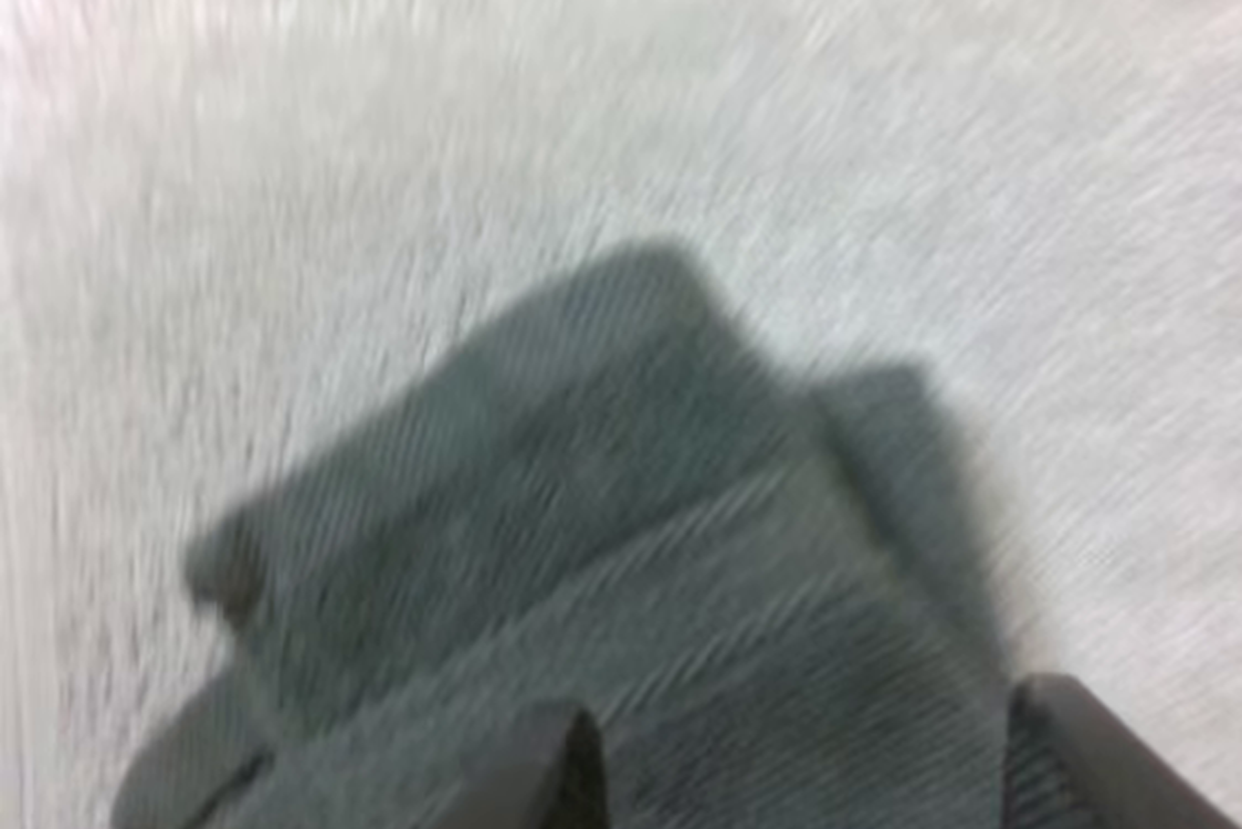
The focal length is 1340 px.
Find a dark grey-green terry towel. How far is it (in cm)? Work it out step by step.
Position in the image: (602, 513)
Endpoints: (197, 602), (951, 602)
Size in the image = 951 - 197 = 754 px
Physical size ~ 13.5 cm
Depth = focal length * physical size / size in the image = 1340 * 13.5 / 754 = 24.0 cm
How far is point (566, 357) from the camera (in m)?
0.217
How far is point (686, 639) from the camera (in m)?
0.216
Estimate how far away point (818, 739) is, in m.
0.218
